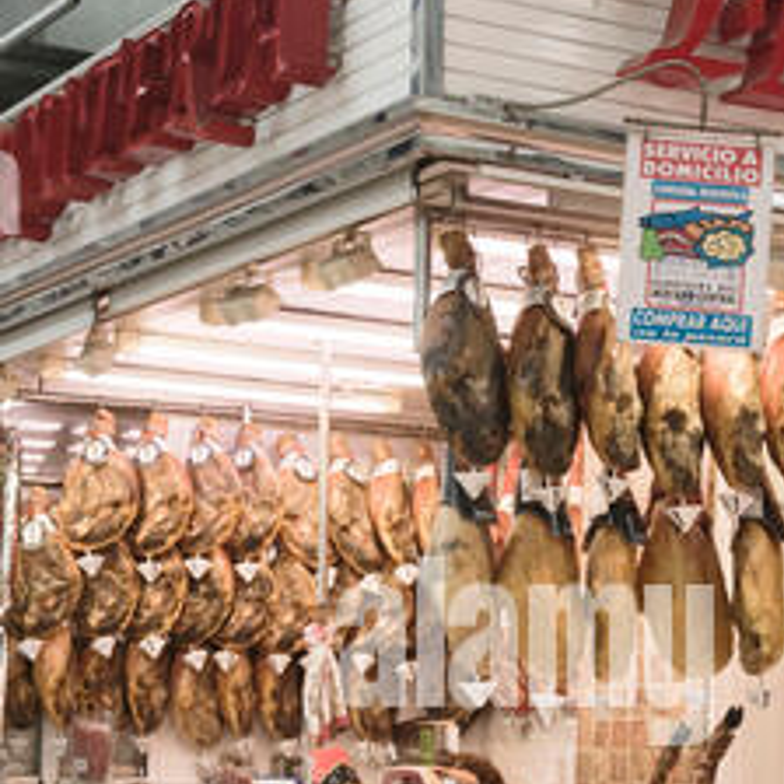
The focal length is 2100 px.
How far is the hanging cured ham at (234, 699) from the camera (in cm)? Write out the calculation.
Edges: (232, 647), (238, 739)
Actual size ≈ 38.5 cm
Size in the image = √((238 − 232)² + (739 − 647)²) = 92 px
Depth = focal length × actual size ÷ size in the image = 2100 × 38.5 ÷ 92 = 878.8 cm
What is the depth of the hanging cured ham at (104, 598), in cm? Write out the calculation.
Edges: (113, 547), (110, 637)
Actual size ≈ 36.3 cm
Size in the image = √((113 − 110)² + (637 − 547)²) = 90 px
Depth = focal length × actual size ÷ size in the image = 2100 × 36.3 ÷ 90 = 847.0 cm
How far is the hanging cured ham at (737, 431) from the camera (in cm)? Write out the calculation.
Edges: (729, 350), (739, 493)
Actual size ≈ 37.2 cm
Size in the image = √((739 − 729)² + (493 − 350)²) = 143 px
Depth = focal length × actual size ÷ size in the image = 2100 × 37.2 ÷ 143 = 546.3 cm
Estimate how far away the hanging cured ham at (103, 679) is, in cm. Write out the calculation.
Edges: (102, 635), (101, 719)
Actual size ≈ 35.3 cm
Size in the image = √((102 − 101)² + (719 − 635)²) = 84 px
Depth = focal length × actual size ÷ size in the image = 2100 × 35.3 ÷ 84 = 882.5 cm
